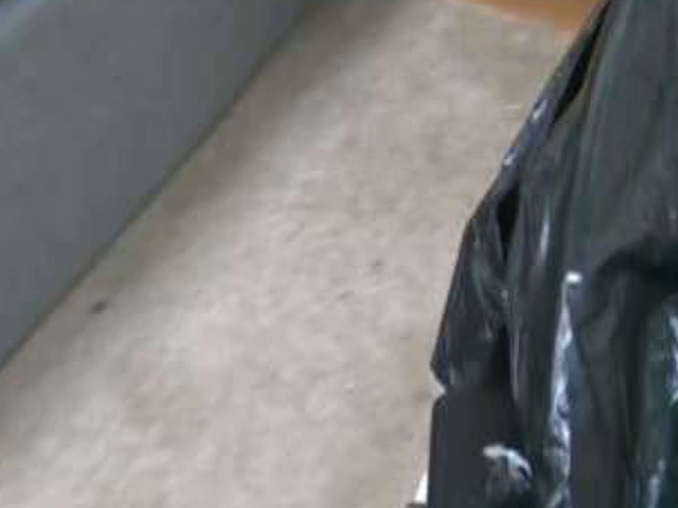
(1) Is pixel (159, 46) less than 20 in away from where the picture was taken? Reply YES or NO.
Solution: NO.
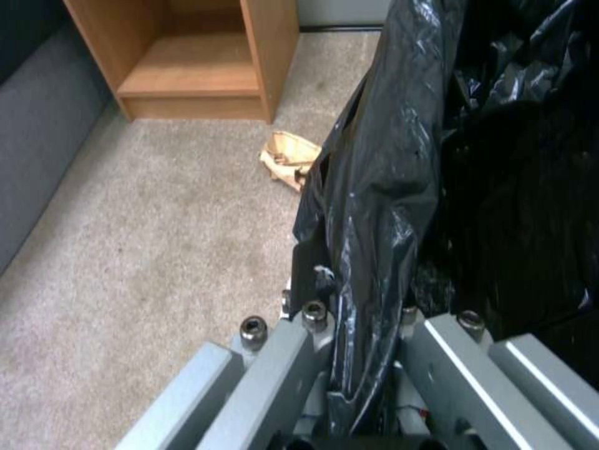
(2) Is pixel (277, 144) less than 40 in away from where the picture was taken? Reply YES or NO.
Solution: YES.
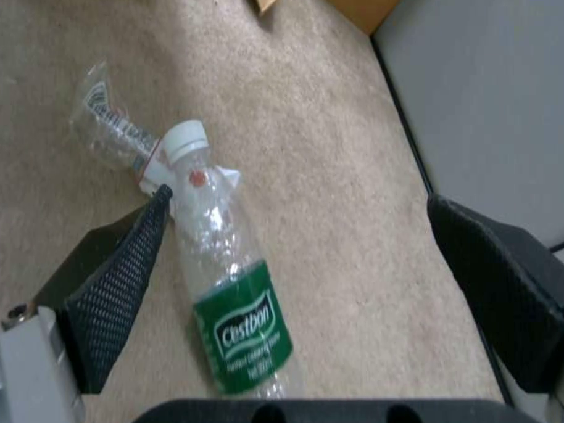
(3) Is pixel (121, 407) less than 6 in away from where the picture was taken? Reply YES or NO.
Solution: NO.
